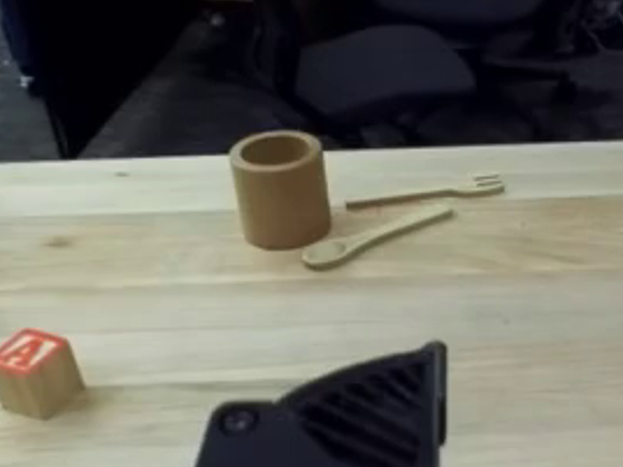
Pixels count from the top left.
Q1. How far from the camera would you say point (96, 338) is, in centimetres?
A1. 47.1 centimetres.

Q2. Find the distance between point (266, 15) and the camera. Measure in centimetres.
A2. 190.8 centimetres.

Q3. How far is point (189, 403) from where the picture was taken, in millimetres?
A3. 419 millimetres.

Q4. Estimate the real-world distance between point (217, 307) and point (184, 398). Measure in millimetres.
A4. 69 millimetres.

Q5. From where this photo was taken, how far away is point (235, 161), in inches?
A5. 20.1 inches.

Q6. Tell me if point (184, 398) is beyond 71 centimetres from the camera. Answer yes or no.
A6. No.

